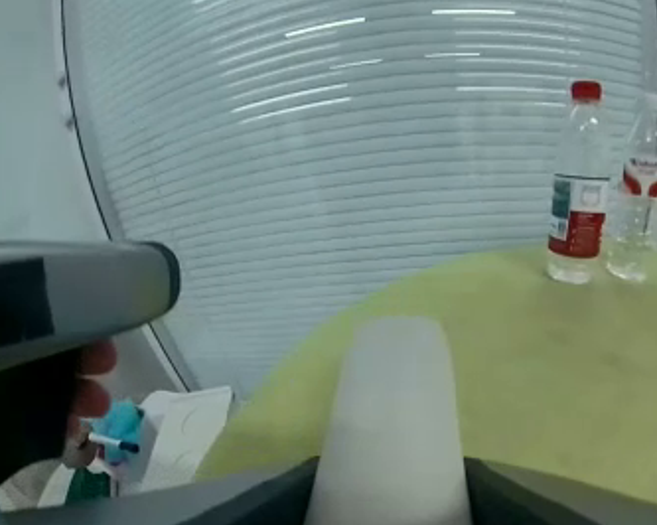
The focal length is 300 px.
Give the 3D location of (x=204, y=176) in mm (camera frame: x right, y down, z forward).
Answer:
(-237, -165, 567)

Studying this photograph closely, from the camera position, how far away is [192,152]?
55.4 cm

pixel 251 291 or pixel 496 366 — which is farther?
pixel 251 291

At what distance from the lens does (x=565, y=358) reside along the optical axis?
0.18 meters

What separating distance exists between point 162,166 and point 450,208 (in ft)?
1.81

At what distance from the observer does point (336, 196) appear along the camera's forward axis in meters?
0.52

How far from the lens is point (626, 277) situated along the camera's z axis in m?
0.27

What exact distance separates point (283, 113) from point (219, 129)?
0.399 ft

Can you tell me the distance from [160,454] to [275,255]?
16.84 inches

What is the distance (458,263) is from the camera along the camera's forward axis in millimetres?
403

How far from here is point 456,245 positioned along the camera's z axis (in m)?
0.50

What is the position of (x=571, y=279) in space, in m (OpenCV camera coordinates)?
(0.288, 0.010, 0.285)

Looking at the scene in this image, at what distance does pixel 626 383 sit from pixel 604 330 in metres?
0.08

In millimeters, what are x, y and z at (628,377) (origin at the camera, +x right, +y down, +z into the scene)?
(222, 79, 141)

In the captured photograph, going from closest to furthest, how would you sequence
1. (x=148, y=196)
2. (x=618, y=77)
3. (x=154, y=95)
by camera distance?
(x=618, y=77), (x=154, y=95), (x=148, y=196)

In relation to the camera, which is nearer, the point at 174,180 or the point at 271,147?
the point at 271,147

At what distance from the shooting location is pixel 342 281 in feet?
1.91

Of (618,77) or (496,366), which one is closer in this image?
(496,366)

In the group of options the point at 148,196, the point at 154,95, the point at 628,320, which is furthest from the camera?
the point at 148,196

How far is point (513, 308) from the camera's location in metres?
0.27

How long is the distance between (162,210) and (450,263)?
575 millimetres

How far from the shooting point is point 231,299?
66.1 cm

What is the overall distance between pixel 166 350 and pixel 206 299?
224 millimetres
